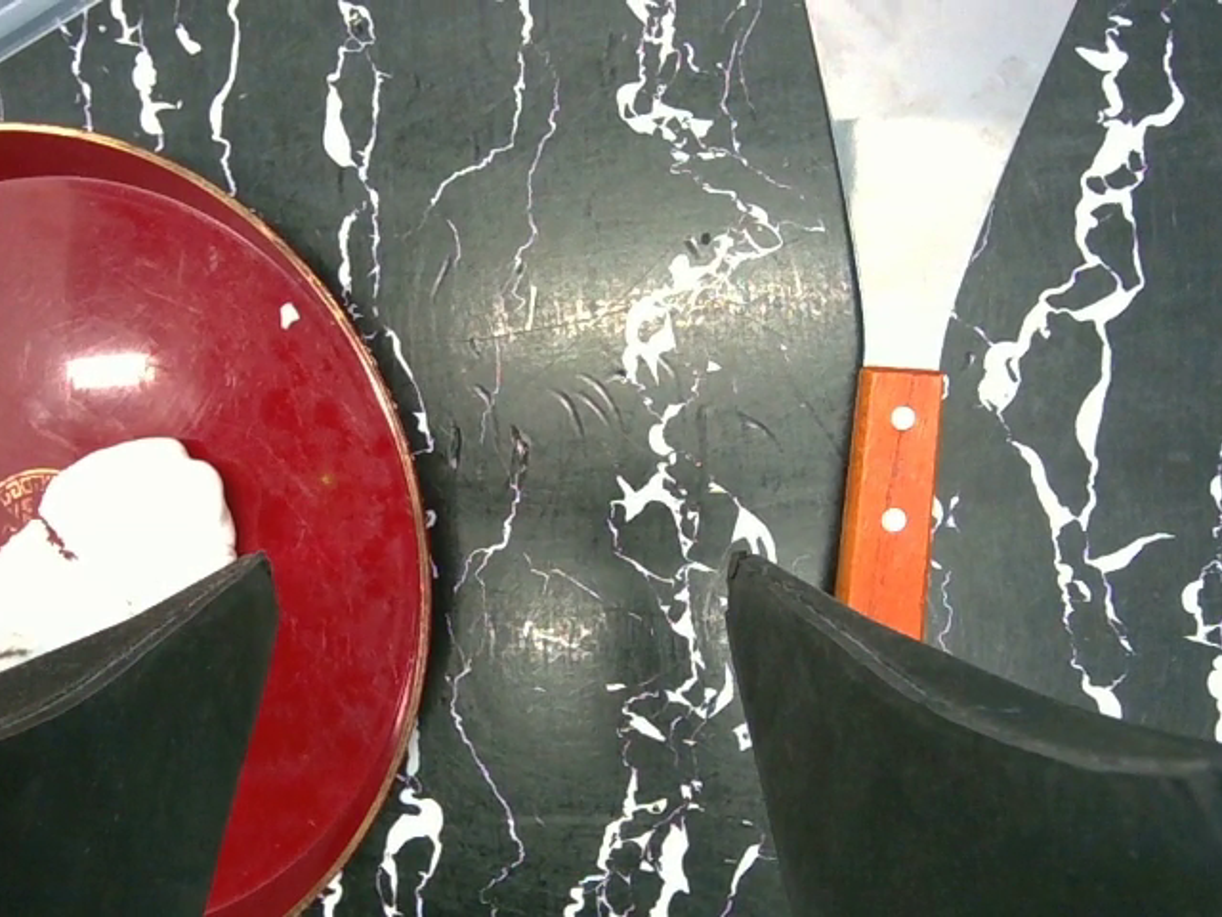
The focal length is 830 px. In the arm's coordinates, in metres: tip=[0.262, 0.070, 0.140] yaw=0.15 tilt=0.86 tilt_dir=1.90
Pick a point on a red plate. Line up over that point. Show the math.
Red plate: pixel (10, 304)
Going straight down, the gripper lands at: (555, 508)
Error right in the picture ≈ -0.200 m
Error up in the picture ≈ 0.072 m
Picture right, in the arm's axes = (cos(yaw), sin(yaw)) = (cos(0.15), sin(0.15)) = (0.989, 0.149)
Picture up, in the arm's axes = (-sin(yaw), cos(yaw)) = (-0.149, 0.989)
Move = error right × picture right + error up × picture up = -0.200 × (0.989, 0.149) + 0.072 × (-0.149, 0.989) = (-0.209, 0.041) m
New position = tip + move = (0.262, 0.070) + (-0.209, 0.041) = (0.053, 0.111) m
Length of the move = √((-0.209)² + 0.041²) = 0.213 m
Lined up before the move (within 0.02 m)? 0.213 ≥ 0.02, so no
